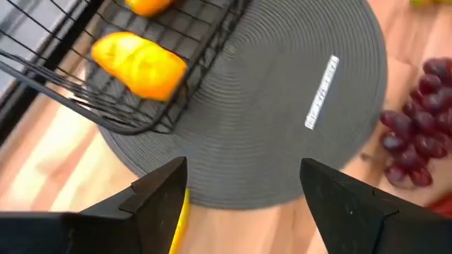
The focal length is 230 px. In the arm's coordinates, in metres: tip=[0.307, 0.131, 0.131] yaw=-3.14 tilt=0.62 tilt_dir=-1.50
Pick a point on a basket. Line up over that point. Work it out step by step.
Basket: pixel (129, 117)
Where the gripper would land: (243, 181)
Error right in the picture ≈ -0.133 m
Error up in the picture ≈ 0.074 m
Picture right, in the arm's axes = (cos(yaw), sin(yaw)) = (cos(-3.14), sin(-3.14)) = (-1.000, -0.002)
Picture up, in the arm's axes = (-sin(yaw), cos(yaw)) = (0.002, -1.000)
Move = error right * picture right + error up * picture up = -0.133 * (-1.000, -0.002) + 0.074 * (0.002, -1.000) = (0.133, -0.074) m
New position = tip + move = (0.307, 0.131) + (0.133, -0.074) = (0.440, 0.057) m
Length of the move = sqrt(0.133^2 + (-0.074)^2) = 0.152 m
Lined up to begin with (within 0.02 m)? 0.152 >= 0.02, so no
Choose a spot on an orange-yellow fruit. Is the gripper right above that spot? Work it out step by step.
Orange-yellow fruit: pixel (148, 68)
Where the gripper would land: (243, 181)
Error right in the picture ≈ -0.095 m
Error up in the picture ≈ 0.110 m
Picture right, in the arm's axes = (cos(yaw), sin(yaw)) = (cos(-3.14), sin(-3.14)) = (-1.000, -0.002)
Picture up, in the arm's axes = (-sin(yaw), cos(yaw)) = (0.002, -1.000)
Move = error right * picture right + error up * picture up = -0.095 * (-1.000, -0.002) + 0.110 * (0.002, -1.000) = (0.095, -0.110) m
New position = tip + move = (0.307, 0.131) + (0.095, -0.110) = (0.402, 0.021) m
Length of the move = sqrt(0.095^2 + (-0.110)^2) = 0.145 m
Lined up (within 0.02 m)? 0.145 >= 0.02, so no
